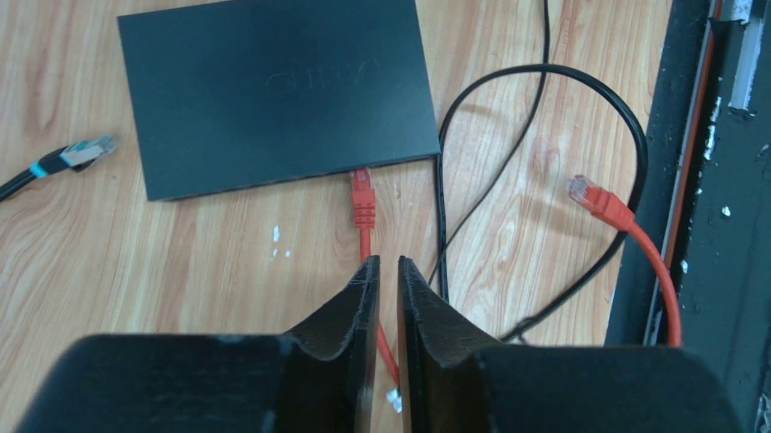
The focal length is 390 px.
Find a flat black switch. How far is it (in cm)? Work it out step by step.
Pixel: (271, 90)
Edge pixels: (132, 107), (428, 78)
Span in pixels = √((428 − 132)² + (107 − 78)²) = 297 px
Physical span ≈ 15.8 cm
Distance from the camera = focal length × physical span / span in pixels = 390 × 15.8 / 297 = 20.7 cm
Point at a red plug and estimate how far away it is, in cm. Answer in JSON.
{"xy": [363, 192], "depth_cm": 21.8}
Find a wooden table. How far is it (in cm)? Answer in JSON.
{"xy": [181, 261], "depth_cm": 23.1}
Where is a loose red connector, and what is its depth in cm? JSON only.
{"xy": [593, 196], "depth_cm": 19.9}
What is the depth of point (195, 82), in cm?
20.6
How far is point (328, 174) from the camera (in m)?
0.22
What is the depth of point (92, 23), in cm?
22.8
